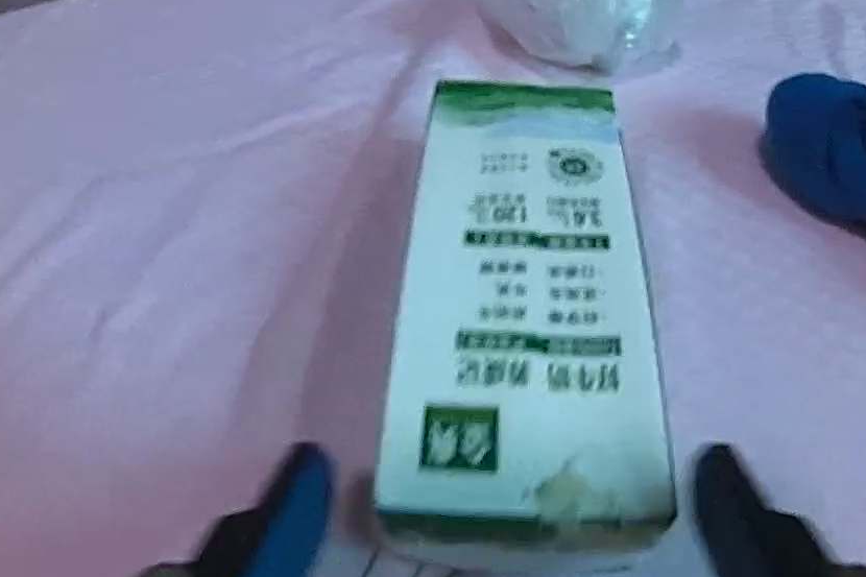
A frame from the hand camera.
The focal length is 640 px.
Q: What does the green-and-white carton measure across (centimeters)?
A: Approx. 5.2 cm.
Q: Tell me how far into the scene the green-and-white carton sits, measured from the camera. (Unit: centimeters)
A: Approx. 12.9 cm.
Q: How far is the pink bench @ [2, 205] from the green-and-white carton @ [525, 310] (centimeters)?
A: Approx. 21.7 cm.
